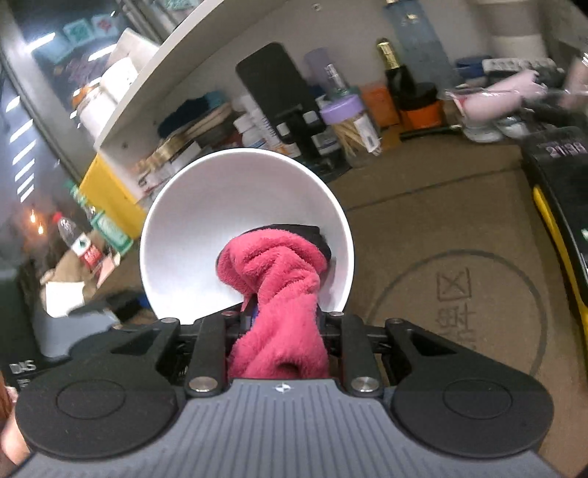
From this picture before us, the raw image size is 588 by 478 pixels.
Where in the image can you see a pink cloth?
(279, 287)

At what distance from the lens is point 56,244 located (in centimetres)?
65.4

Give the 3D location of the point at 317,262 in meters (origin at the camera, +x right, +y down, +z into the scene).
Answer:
(0.016, 0.011, 0.134)

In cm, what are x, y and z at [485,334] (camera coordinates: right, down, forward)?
(10.1, 4.8, 10.4)

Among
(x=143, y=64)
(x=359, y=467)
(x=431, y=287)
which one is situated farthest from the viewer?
(x=143, y=64)

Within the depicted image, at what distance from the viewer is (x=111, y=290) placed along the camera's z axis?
0.459 meters

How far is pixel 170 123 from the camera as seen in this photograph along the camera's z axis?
49.6 cm

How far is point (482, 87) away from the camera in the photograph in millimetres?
185

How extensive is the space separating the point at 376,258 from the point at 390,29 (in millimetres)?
326

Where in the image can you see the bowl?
[206, 235]

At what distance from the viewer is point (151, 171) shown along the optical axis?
44.0cm

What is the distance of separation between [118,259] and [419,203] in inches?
26.99

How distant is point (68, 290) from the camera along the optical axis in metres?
0.580

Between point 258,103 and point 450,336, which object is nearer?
point 450,336

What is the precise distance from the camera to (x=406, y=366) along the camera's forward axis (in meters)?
0.064

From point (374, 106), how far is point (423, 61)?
0.318 ft

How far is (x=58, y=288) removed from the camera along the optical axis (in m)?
0.566

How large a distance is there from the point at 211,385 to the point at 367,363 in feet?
0.132

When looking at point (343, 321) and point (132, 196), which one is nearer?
point (343, 321)
